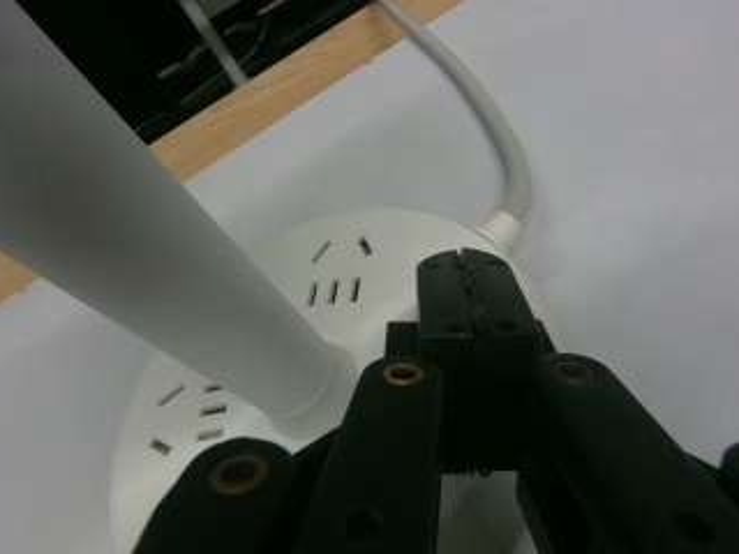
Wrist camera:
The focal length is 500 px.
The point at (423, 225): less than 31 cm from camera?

Yes

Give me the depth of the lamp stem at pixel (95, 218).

6.6 cm

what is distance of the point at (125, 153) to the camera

6.8 cm

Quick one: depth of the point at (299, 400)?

10.1 cm

